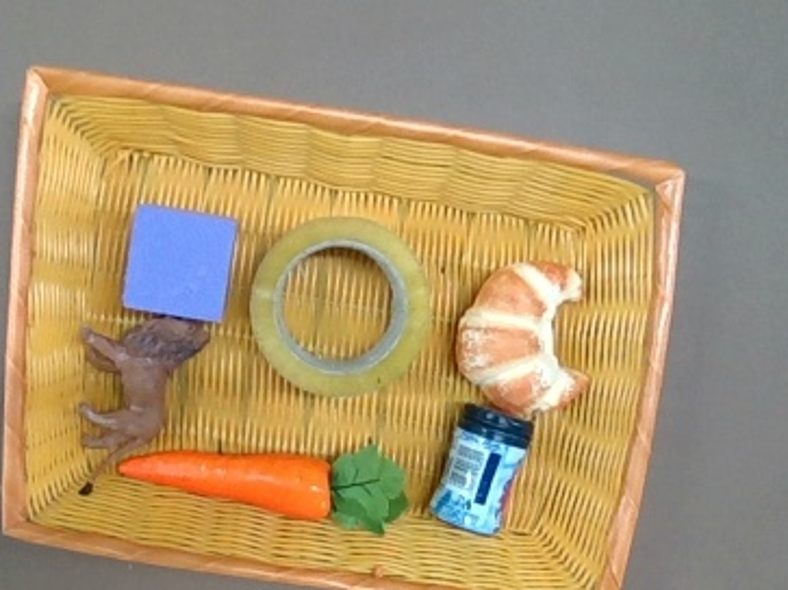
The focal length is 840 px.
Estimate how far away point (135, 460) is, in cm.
56.1
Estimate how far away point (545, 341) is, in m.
0.543
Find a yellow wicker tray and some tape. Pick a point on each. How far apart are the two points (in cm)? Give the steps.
Yellow wicker tray: pixel (478, 202), depth ≈ 54.5 cm
Tape: pixel (320, 376), depth ≈ 55.4 cm
Gap in the image plane ≈ 15.2 cm
Depth gap = 55.4 - 54.5 = 0.9 cm
Total distance = √(gap in the image plane² + depth gap²) = √(15.2² + 0.9²) = 15.2 cm
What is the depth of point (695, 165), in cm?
55.9
